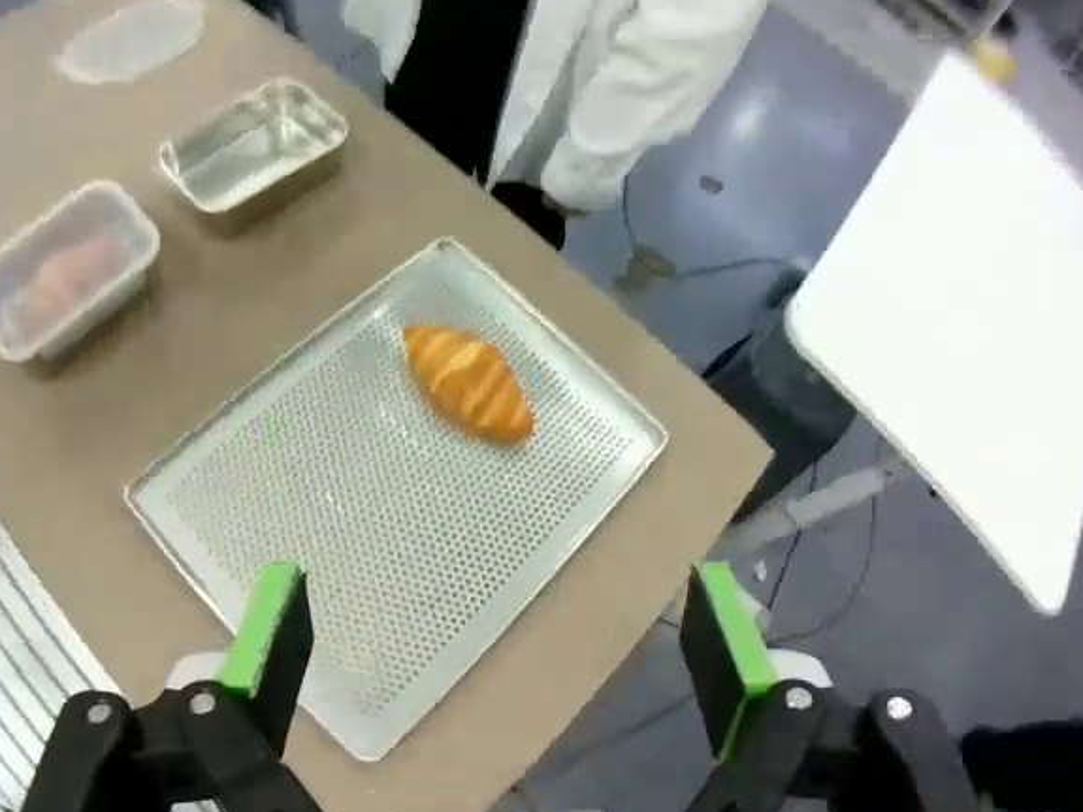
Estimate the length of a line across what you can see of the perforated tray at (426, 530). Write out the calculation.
Real span ≈ 30.6 cm
Opposite edges: (278, 362), (522, 606)
Span in pixels = √((522 − 278)² + (606 − 362)²) = 345 px
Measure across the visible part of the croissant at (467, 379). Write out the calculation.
Real span ≈ 12.4 cm
Opposite edges: (433, 326), (509, 443)
Span in pixels = √((509 − 433)² + (443 − 326)²) = 140 px
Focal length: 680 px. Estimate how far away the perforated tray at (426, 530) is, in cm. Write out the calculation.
Distance from the camera = focal length × real span / span in pixels = 680 × 30.6 / 345 = 60.3 cm
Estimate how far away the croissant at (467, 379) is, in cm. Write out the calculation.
Distance from the camera = focal length × real span / span in pixels = 680 × 12.4 / 140 = 60.2 cm
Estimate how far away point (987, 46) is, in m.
2.797
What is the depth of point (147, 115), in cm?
69.5
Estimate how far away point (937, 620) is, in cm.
165.2
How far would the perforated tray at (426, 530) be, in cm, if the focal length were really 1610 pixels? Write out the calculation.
Distance from the camera = focal length × real span / span in pixels = 1610 × 30.6 / 345 = 142.8 cm
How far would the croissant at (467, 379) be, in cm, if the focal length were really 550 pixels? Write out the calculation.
Distance from the camera = focal length × real span / span in pixels = 550 × 12.4 / 140 = 48.7 cm
